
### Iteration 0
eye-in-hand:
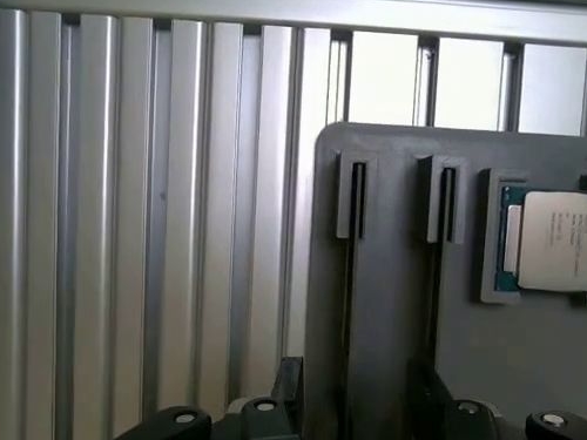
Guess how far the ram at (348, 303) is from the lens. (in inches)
8.1 in
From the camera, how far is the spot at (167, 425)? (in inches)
3.7 in

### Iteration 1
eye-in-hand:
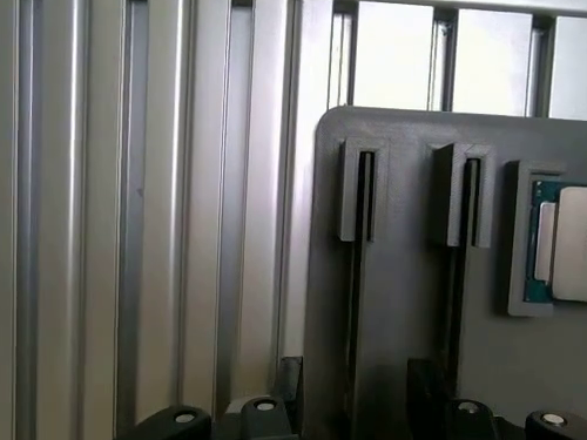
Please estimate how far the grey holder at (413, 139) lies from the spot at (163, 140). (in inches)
3.8 in
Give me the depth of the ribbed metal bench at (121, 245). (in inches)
7.4 in
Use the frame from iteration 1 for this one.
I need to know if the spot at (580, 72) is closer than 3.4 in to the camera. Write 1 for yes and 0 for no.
0
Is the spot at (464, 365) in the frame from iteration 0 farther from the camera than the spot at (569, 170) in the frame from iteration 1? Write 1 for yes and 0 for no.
1
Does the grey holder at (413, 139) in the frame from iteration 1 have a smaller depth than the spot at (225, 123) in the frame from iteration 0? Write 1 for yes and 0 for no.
1
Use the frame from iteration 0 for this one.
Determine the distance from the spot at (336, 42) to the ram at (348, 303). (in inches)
4.7 in
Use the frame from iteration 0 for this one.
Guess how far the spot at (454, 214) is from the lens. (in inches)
7.1 in
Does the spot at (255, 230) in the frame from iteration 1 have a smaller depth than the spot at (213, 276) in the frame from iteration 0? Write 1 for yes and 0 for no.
1
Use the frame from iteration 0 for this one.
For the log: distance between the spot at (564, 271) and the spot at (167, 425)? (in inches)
6.8 in
